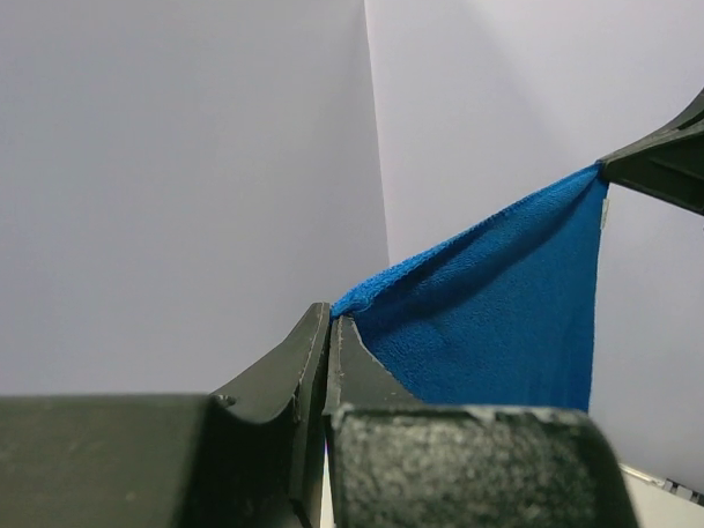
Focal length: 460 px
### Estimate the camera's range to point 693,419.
0.813m

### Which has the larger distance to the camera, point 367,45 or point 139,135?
Point 367,45

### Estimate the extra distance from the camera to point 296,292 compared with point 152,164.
0.270m

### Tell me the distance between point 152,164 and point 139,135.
0.046m

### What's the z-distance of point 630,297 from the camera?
0.817m

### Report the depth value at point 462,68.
0.907m

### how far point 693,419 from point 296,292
0.777m

